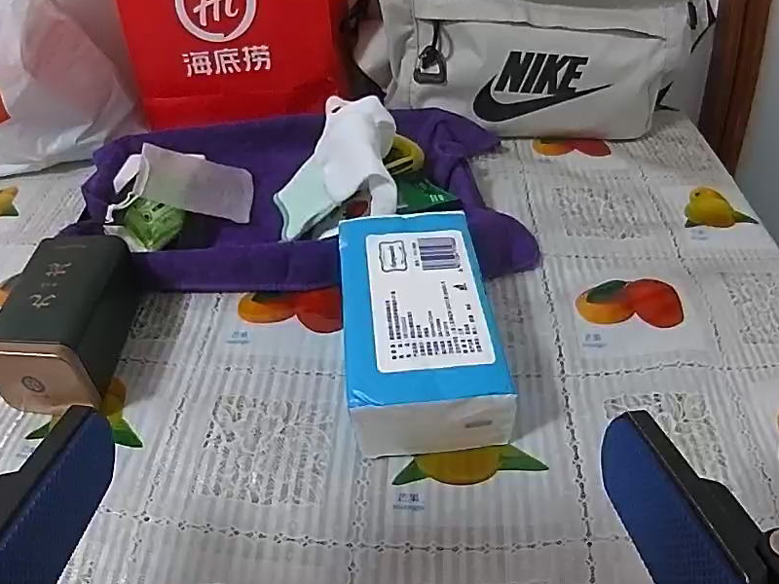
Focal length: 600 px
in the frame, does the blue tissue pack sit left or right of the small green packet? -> Right.
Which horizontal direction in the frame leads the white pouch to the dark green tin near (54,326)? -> Left.
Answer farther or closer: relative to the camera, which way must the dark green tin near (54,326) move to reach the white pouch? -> Farther.
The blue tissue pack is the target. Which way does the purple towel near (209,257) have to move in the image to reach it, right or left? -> Right.
